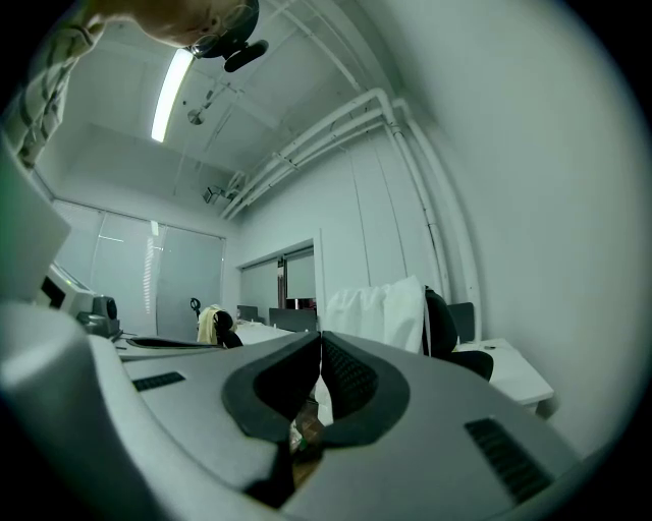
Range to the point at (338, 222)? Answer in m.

1.499 metres

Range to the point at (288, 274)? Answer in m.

2.093 metres

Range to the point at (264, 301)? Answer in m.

2.272 metres

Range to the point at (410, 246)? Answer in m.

1.076 metres

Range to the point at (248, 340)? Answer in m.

1.188 metres

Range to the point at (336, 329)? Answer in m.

0.316 metres

